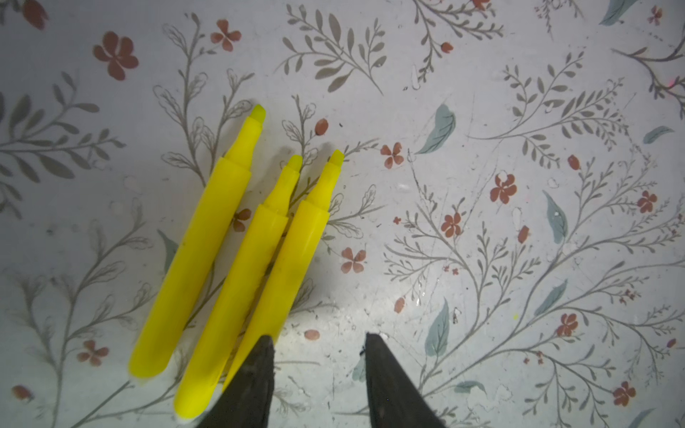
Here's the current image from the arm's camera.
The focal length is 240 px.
Which side of the fingers is the yellow pen at <227, 184> on, and how far over? No need to be exact.
left: 4 cm
What distance along the pointing axis separates the jaws from the yellow pen at <227, 184>? No need to be exact.
roughly 3 cm
What vertical correction in the tool frame aligns the tool tip with the yellow pen at <227, 184>? No need to be exact.
up: 5 cm
